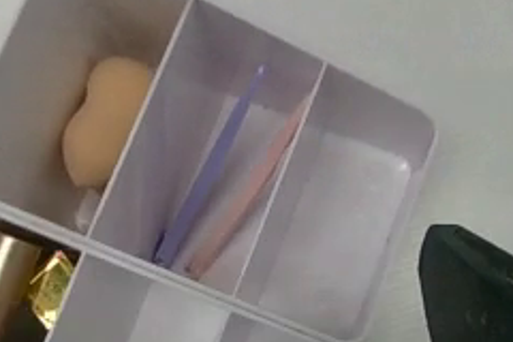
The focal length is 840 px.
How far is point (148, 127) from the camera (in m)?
0.297
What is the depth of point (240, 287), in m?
0.294
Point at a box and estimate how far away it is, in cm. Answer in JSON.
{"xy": [355, 221], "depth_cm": 37.9}
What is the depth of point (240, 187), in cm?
38.8
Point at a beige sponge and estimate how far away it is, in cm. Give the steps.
Location: (105, 114)
Edge pixels: (71, 183), (131, 58)
Size in the image = sqrt((131 - 71)**2 + (183 - 58)**2) = 139 px
Real size ~ 5.6 cm
Depth = focal length * real size / size in the image = 840 * 5.6 / 139 = 33.8 cm
